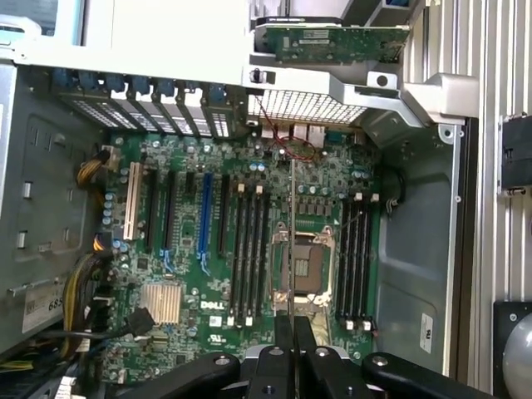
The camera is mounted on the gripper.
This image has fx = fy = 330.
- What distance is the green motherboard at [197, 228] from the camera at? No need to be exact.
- Approximately 38 cm.
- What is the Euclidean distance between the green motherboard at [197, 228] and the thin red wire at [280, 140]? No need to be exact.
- Approximately 14 cm.
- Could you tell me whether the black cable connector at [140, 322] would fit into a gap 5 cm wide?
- Yes.
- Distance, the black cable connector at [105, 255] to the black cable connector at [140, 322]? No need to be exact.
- Approximately 7 cm.
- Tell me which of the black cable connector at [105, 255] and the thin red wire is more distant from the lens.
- The thin red wire.
